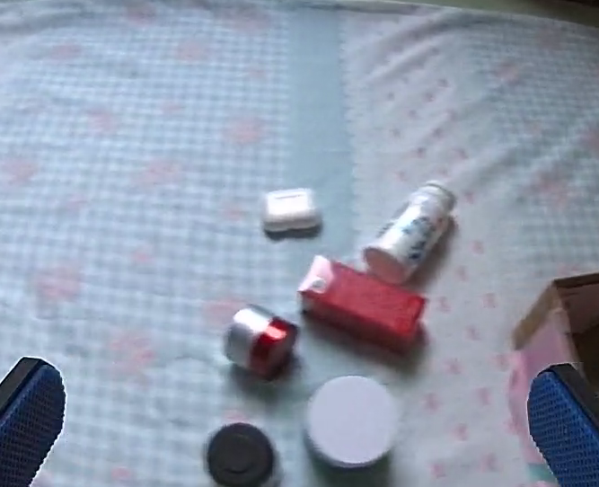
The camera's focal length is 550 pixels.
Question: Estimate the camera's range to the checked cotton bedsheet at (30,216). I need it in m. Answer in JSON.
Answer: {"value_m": 0.528}

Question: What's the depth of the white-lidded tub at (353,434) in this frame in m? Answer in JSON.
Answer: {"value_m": 0.387}

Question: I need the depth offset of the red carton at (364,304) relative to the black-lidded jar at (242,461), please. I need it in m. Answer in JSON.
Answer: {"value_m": 0.085}

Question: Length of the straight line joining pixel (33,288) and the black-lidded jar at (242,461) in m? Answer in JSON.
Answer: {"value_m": 0.265}

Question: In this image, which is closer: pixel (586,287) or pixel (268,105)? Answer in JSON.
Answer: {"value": "pixel (586,287)"}

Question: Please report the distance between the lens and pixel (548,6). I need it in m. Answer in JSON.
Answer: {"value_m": 0.787}

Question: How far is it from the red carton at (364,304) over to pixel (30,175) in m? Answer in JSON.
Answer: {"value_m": 0.382}

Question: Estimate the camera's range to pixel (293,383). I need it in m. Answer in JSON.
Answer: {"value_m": 0.458}

